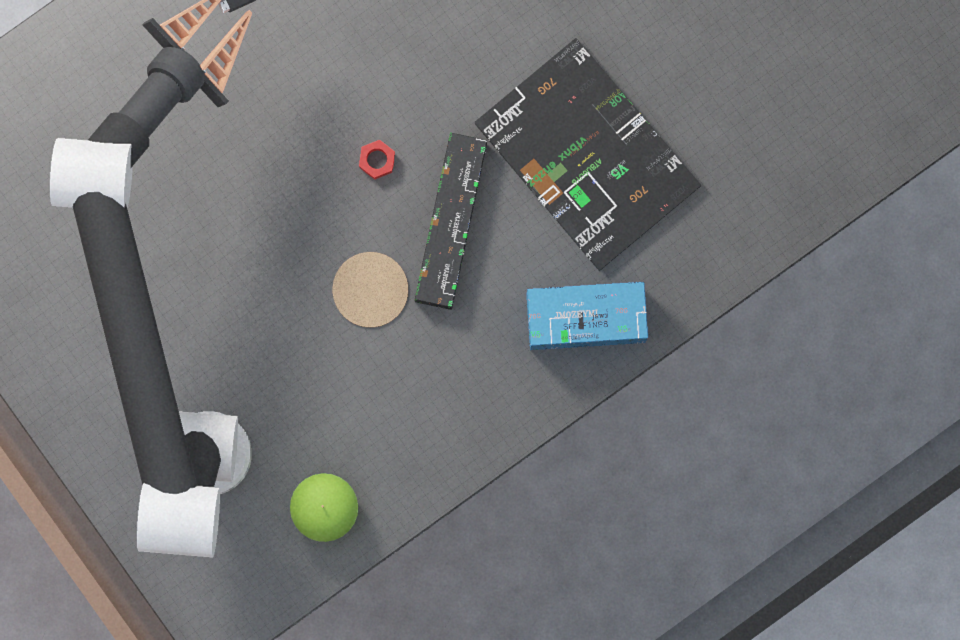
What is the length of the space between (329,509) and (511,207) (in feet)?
1.360

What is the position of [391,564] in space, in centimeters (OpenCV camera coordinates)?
(-12.2, 33.7, 492.5)

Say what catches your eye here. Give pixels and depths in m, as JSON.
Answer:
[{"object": "box", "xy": [450, 221], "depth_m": 4.100}, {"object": "nut", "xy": [381, 148], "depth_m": 4.122}]

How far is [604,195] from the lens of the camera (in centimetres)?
412.4

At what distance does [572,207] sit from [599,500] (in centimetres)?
89.7

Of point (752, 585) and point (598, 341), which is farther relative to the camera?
point (752, 585)

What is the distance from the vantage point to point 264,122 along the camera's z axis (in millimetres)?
4145

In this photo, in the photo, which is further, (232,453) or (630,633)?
(630,633)

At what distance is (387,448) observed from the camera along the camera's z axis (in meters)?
4.112

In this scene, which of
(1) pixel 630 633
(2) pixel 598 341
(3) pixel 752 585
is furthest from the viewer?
(1) pixel 630 633

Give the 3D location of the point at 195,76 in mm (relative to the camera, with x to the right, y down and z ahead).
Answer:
(-309, -265, 3879)

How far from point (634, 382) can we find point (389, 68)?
93.9cm

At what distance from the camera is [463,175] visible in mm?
4104

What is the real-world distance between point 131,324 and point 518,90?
24.44 inches

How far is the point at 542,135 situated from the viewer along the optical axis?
413.0 centimetres

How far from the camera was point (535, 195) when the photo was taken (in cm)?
413.7

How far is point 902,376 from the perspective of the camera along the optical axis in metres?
4.950

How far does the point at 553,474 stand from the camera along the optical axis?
493.6 cm
